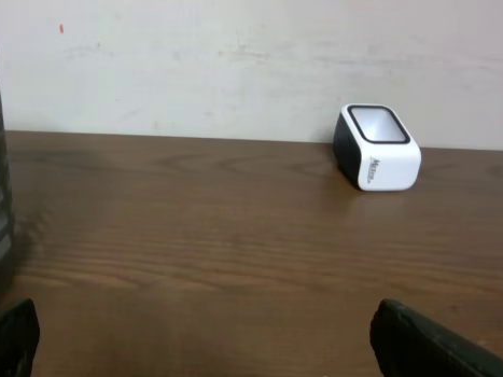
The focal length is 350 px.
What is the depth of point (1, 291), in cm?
30.2
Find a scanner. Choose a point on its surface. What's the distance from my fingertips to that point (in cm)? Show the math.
Where the fingertips would meet: at (200, 318), depth ≈ 9.5 cm
Scanner: at (383, 169), depth ≈ 45.8 cm
Forward = object depth − fingertip depth = 45.8 − 9.5 = 36.3 cm
Right of the fingertips ≈ 23.8 cm
Down from the fingertips ≈ -6.7 cm
Distance = √(forward² + right² + down²) = √(36.3² + 23.8² + (-6.7)²) = 43.9 cm
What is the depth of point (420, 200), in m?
0.48
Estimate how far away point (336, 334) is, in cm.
28.9
